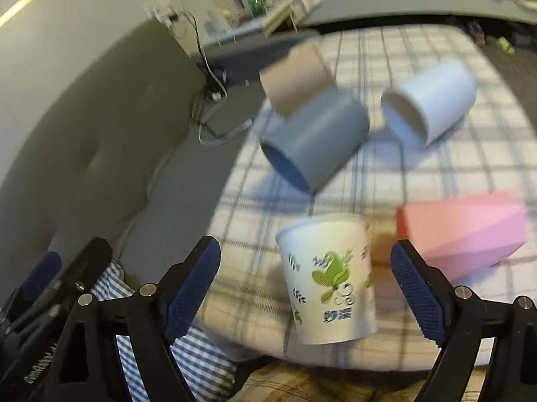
Does reaching the white cup at column 430, row 103 with the camera take a longer move than reaching the tan cup at column 297, row 83?
no
Numbering the items starting from the image's right edge, which gets number 1, the printed paper cup at column 329, row 278 or the white cup at column 430, row 103?
the white cup
If a flash went off at the camera, which object would its light reach first, the printed paper cup at column 329, row 278 or the white cup at column 430, row 103?
the printed paper cup
